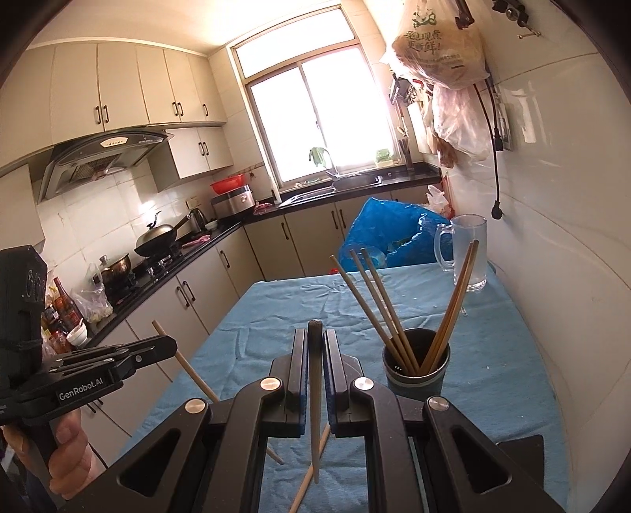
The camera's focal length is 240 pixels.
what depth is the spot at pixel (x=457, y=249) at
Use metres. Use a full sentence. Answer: Seen from the camera, the spot at pixel (x=457, y=249) lies at a depth of 0.44 metres.
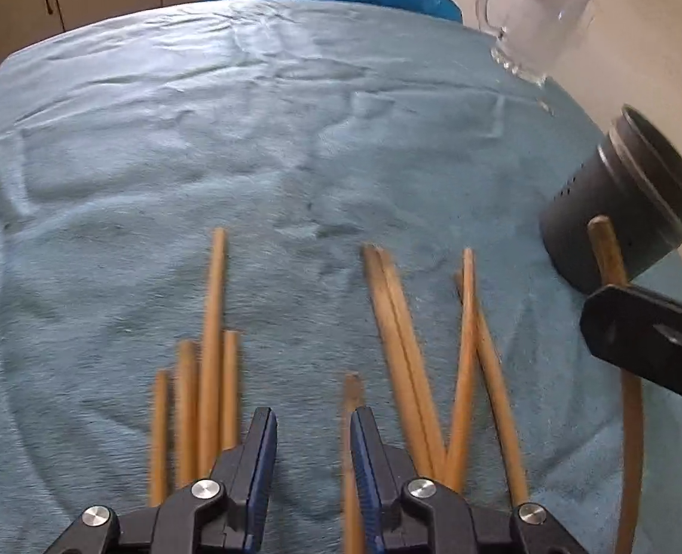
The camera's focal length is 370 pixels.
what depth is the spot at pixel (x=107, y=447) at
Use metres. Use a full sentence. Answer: Seen from the camera, the spot at pixel (x=107, y=447) lies at a depth of 0.11 metres.
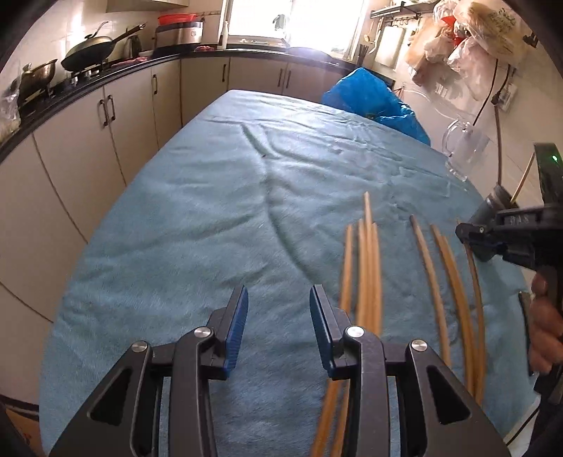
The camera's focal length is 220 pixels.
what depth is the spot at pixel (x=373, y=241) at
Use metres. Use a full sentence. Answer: Seen from the camera, the spot at pixel (x=373, y=241) lies at a depth of 0.19 metres.
